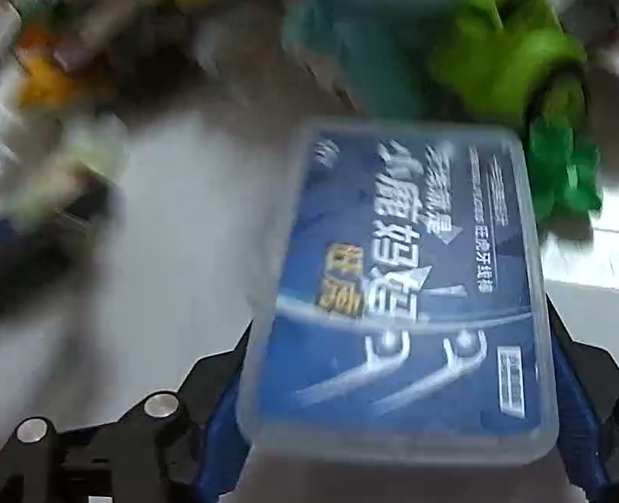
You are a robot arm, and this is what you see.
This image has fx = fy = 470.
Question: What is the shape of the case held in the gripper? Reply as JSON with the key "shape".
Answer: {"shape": "rectangular with rounded corners"}

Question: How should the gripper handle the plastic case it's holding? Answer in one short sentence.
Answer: Hold it by its sides with a gentle, steady grip so that the plastic doesn't crack or pop open.

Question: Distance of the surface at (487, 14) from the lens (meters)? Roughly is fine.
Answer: 0.11

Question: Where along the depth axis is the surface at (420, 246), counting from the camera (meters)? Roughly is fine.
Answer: 0.09

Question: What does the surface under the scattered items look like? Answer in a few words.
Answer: A pale, whitish flat surface

